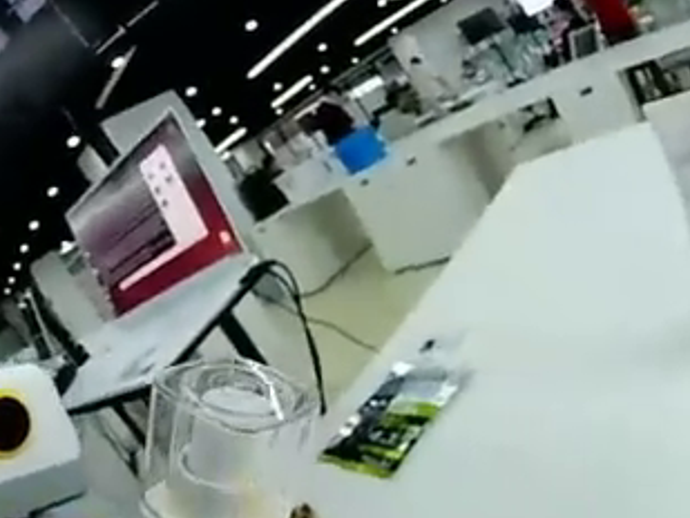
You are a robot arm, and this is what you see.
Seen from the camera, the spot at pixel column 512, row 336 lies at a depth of 499 millimeters.
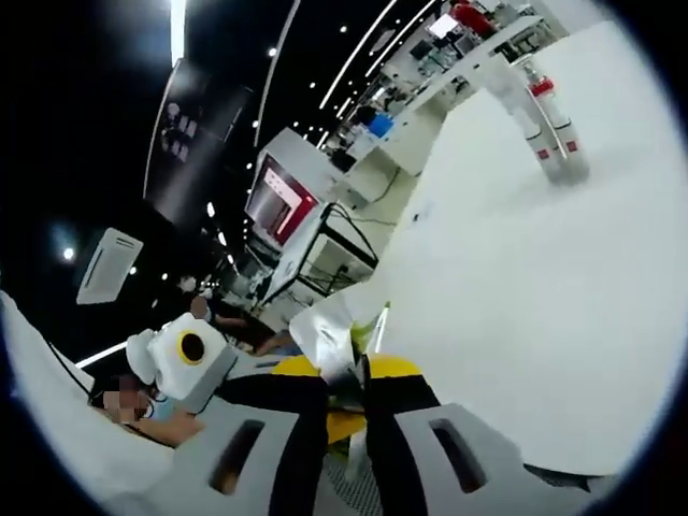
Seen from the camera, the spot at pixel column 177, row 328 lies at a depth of 133 millimeters.
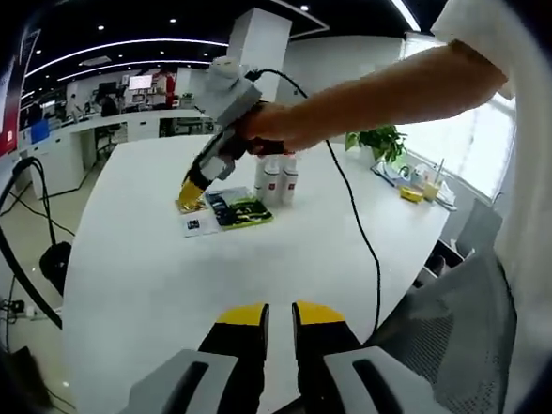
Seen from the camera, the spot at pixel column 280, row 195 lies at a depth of 464 millimeters.
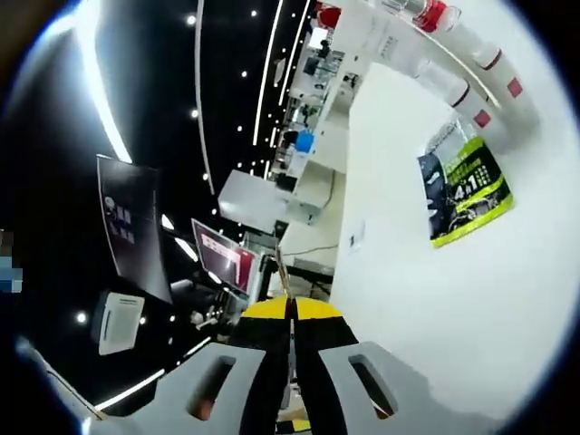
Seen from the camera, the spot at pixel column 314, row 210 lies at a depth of 4353 millimeters.
